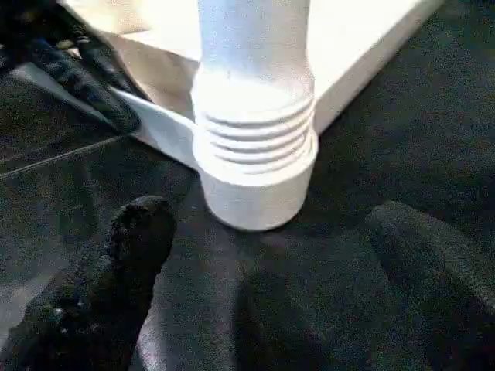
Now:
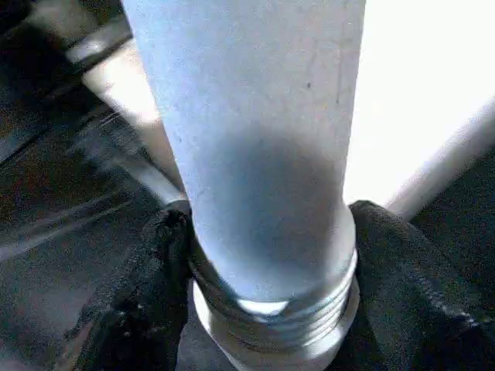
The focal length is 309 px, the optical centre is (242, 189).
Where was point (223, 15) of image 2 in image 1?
out of view
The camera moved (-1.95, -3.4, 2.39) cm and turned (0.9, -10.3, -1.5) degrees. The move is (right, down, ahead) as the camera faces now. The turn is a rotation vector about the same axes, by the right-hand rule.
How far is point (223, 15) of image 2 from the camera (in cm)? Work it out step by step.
Same point in image 1: out of view, so can't triangulate
Depth by eye ≈ 4.8 cm
